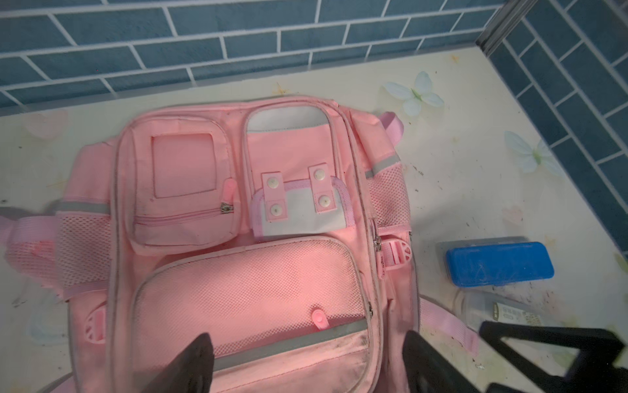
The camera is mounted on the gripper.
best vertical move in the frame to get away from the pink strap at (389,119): down
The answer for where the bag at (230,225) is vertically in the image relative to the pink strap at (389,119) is down.
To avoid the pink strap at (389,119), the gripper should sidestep left.
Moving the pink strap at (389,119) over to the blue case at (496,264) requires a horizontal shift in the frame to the right.
